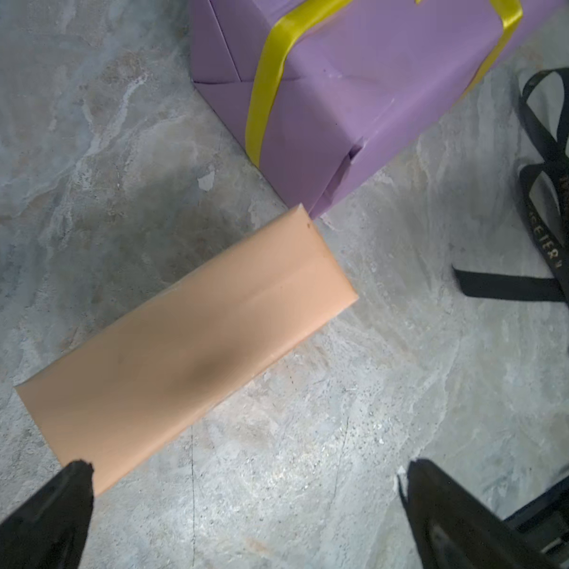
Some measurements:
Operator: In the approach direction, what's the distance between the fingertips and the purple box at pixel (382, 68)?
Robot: approx. 157 millimeters
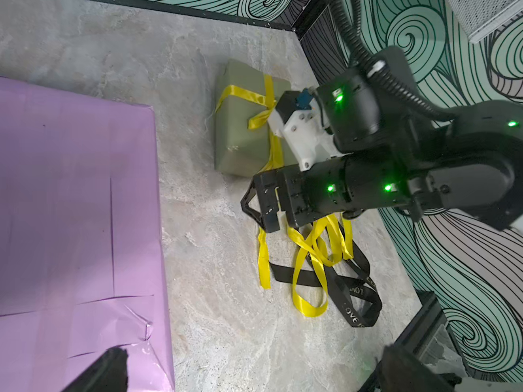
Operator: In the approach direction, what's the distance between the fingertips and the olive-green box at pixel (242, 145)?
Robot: approx. 334 millimeters
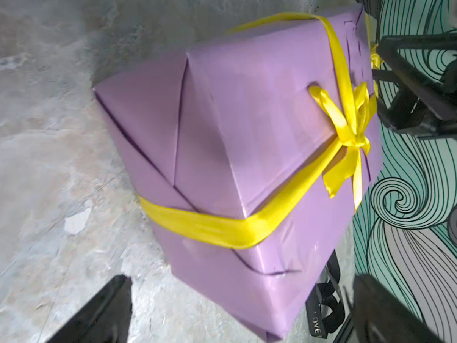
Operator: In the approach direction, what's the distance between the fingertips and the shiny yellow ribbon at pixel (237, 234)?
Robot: approx. 36 millimeters
